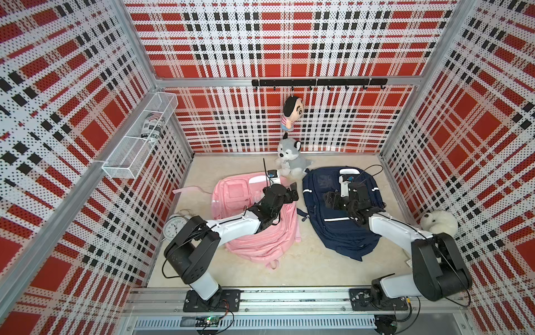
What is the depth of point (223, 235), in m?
0.49
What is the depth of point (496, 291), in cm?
63.5
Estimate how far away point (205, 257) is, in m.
0.46
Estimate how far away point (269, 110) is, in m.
1.07
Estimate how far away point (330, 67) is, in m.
0.89
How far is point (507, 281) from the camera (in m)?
0.60
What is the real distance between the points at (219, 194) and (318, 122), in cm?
65.1
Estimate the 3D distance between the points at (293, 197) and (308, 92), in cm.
52.1
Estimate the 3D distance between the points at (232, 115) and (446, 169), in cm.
100.2
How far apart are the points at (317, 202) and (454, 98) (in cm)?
67.5
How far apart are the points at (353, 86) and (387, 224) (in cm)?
67.4
